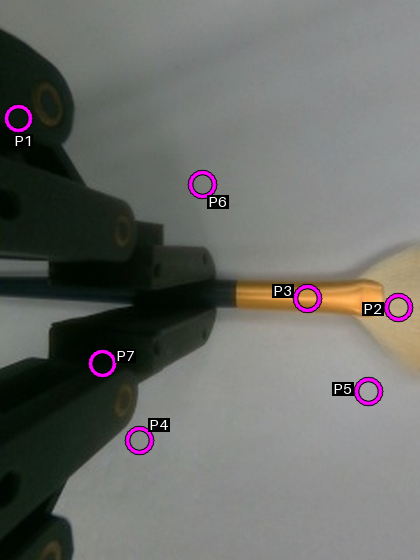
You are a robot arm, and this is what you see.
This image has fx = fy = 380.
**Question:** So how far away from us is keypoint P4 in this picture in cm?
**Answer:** 11.9

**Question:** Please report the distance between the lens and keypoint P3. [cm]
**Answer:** 9.6

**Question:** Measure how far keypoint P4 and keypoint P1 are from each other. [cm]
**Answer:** 10.0

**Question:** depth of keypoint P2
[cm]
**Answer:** 8.5

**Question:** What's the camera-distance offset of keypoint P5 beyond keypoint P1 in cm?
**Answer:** 5.6

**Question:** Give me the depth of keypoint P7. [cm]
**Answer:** 7.2

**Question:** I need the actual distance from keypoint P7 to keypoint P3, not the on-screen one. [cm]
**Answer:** 5.2

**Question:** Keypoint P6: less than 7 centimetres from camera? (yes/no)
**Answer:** no

